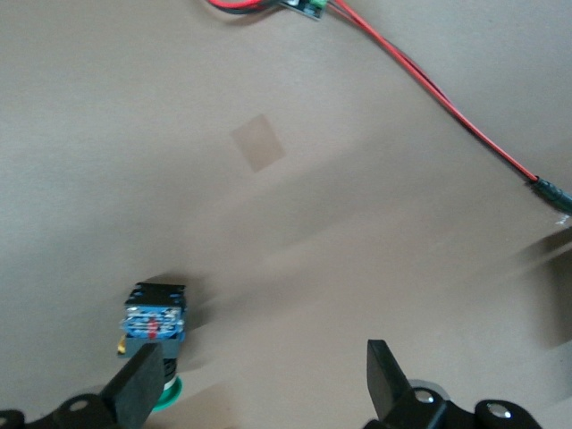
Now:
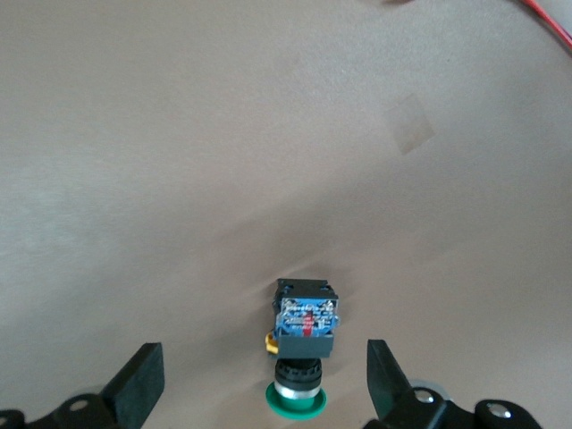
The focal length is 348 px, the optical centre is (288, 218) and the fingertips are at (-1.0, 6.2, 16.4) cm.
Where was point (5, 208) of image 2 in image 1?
out of view
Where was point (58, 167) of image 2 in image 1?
out of view
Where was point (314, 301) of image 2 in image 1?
[156, 309]
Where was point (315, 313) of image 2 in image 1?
[157, 319]
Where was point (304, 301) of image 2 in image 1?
[147, 309]
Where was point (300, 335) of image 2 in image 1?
[146, 338]
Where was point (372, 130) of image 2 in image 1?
[220, 150]
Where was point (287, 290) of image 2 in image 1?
[136, 296]
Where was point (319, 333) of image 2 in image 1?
[163, 337]
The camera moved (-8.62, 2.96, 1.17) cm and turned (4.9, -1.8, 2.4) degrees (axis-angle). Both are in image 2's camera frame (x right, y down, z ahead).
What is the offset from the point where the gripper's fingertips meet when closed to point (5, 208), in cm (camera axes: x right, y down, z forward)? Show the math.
Match in image 1: out of view, so can't triangulate
Estimated depth: about 18.9 cm
Right of the camera: about -15.6 cm
Down from the camera: about -0.5 cm
From the fingertips = (right, down, depth) - fingertips = (-15.6, -0.5, 18.9) - (-1.0, 6.2, 16.4) = (-14.6, -6.7, 2.5) cm
Would the fingertips close on that exact spot? no
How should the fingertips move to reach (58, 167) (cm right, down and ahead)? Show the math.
Match in image 1: out of view, so can't triangulate
Estimated depth: about 18.8 cm
Right of the camera: about -12.6 cm
Down from the camera: about -2.8 cm
From the fingertips = (right, down, depth) - fingertips = (-12.6, -2.8, 18.8) - (-1.0, 6.2, 16.4) = (-11.6, -9.0, 2.4) cm
Would the fingertips close on that exact spot? no
